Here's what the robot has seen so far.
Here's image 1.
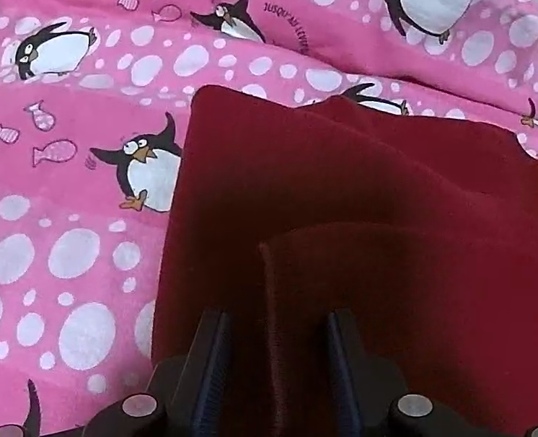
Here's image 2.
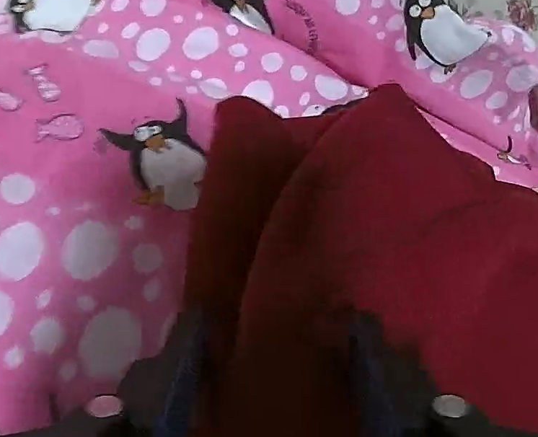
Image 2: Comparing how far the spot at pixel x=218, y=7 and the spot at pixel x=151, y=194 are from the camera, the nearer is the spot at pixel x=151, y=194.
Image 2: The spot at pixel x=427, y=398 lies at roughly 8.2 centimetres from the camera.
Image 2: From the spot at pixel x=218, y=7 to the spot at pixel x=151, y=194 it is 13.5 centimetres.
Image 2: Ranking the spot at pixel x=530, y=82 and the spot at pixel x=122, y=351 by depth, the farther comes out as the spot at pixel x=530, y=82.
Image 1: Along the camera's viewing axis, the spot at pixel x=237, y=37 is 25.5 centimetres out.
